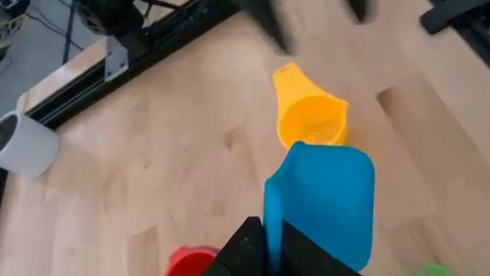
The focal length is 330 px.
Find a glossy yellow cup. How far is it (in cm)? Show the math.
Position in the image: (313, 112)
Edges: (278, 106), (345, 101)
Span in the image = √((345 − 278)² + (106 − 101)²) = 67 px
Real span ≈ 6.5 cm
Distance from the camera = focal length × real span / span in the image = 330 × 6.5 / 67 = 32.0 cm
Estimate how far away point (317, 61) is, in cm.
38.0
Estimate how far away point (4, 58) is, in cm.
339.7
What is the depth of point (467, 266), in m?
0.238
